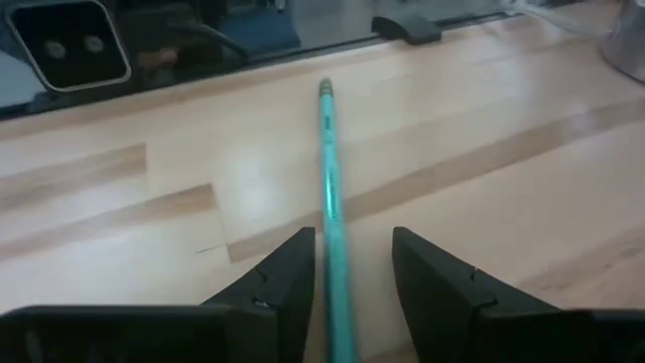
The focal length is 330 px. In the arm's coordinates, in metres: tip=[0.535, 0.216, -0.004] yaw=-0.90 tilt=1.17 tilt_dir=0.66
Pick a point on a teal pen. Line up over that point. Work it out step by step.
Teal pen: at (341, 333)
Where the gripper would land: (352, 247)
Error right in the image ≈ -0.005 m
Error up in the image ≈ -0.030 m
Image right, in the arm's axes = (cos(yaw), sin(yaw)) = (cos(-0.90), sin(-0.90)) = (0.622, -0.783)
Image up, in the arm's axes = (-sin(yaw), cos(yaw)) = (0.783, 0.622)
Move = error right × image right + error up × image up = -0.005 × (0.622, -0.783) + (-0.030) × (0.783, 0.622) = (-0.027, -0.015) m
New position = tip + move = (0.535, 0.216) + (-0.027, -0.015) = (0.508, 0.201) m
Length of the move = √((-0.027)² + (-0.015)²) = 0.031 m
Lined up to begin with (within 0.02 m)? 0.031 ≥ 0.02, so no
